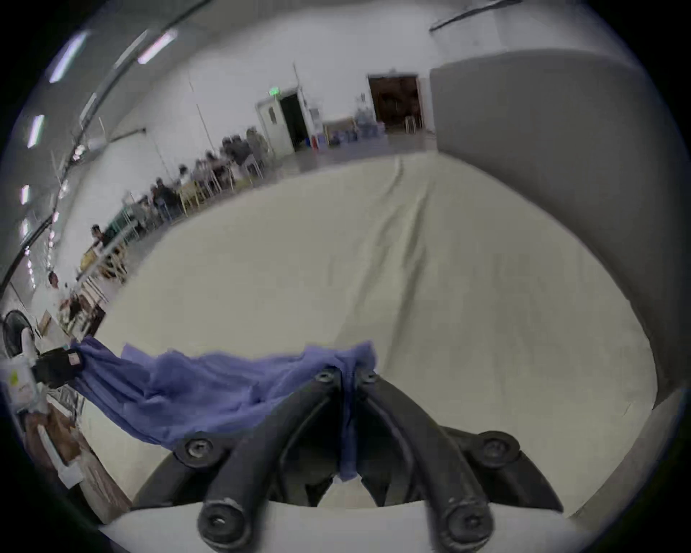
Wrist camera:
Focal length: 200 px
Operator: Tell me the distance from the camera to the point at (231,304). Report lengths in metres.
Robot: ~0.41 meters
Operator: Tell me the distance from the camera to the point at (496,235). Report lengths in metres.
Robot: ~0.37 meters
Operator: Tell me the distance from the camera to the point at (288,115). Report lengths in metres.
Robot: ~5.01 meters
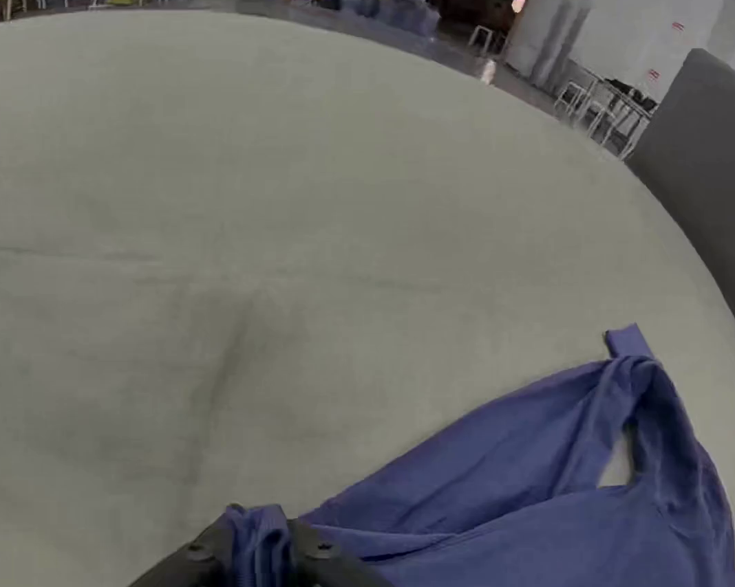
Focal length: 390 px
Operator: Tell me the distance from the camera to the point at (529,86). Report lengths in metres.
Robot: ~5.30 meters
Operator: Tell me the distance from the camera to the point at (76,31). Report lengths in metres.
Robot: ~0.51 meters
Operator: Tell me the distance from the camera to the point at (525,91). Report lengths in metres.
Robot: ~4.83 meters
